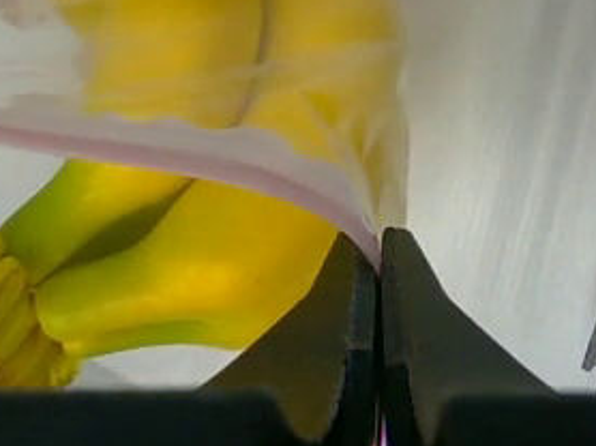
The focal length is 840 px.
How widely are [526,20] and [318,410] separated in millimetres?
234

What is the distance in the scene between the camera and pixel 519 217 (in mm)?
302

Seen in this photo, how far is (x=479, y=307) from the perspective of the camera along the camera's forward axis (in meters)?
0.321

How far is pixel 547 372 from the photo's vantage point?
317 mm

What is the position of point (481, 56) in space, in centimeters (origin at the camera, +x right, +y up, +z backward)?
(6.5, 5.9, -28.9)

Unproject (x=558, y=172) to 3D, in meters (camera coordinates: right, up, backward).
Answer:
(0.093, 0.018, -0.291)

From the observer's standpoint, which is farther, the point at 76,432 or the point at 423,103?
the point at 423,103

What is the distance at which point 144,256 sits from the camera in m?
0.186

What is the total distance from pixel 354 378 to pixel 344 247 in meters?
0.049

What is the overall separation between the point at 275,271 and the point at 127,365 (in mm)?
237

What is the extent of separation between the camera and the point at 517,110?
29.0cm

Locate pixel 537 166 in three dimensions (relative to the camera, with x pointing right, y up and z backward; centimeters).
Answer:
(8.6, 2.0, -29.3)

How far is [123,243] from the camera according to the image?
0.194m

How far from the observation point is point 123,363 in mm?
404

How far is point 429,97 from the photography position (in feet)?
0.992

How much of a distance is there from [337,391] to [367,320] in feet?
0.077

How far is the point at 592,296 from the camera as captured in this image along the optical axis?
11.81 inches

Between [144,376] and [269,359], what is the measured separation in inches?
12.64

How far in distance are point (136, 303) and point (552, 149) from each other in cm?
16.7
